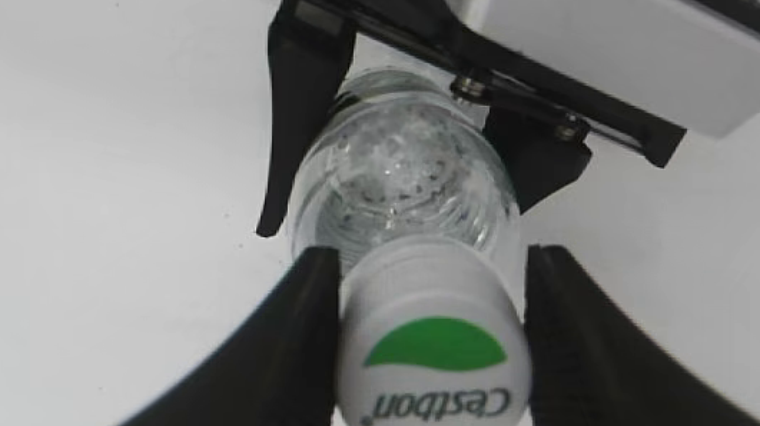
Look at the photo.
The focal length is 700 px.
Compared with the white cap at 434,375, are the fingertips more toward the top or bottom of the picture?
top
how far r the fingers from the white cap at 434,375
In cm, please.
2.1 cm
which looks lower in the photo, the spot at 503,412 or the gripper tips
the spot at 503,412
